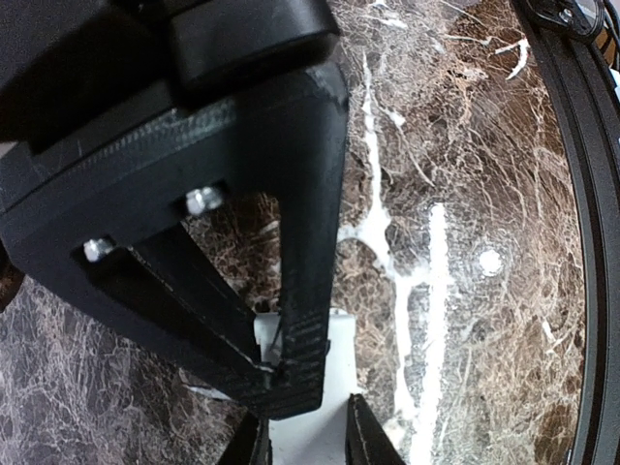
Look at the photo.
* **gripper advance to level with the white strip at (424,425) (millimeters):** 8
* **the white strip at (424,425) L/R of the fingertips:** right
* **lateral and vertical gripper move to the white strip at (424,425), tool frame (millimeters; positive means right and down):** 46, 28
